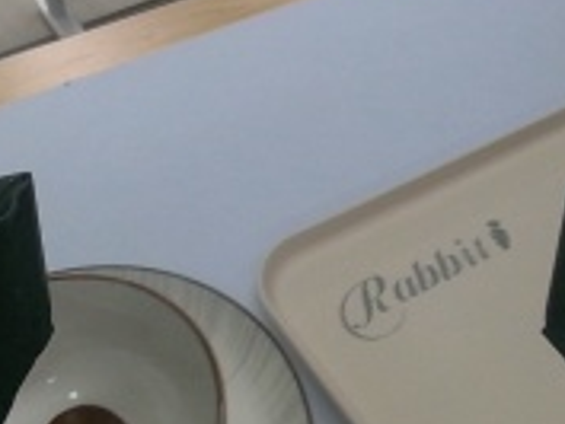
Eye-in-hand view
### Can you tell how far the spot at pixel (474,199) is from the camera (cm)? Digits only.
36.8

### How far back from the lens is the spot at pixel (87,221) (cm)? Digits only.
37.5

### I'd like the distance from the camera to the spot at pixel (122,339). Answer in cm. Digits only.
24.5

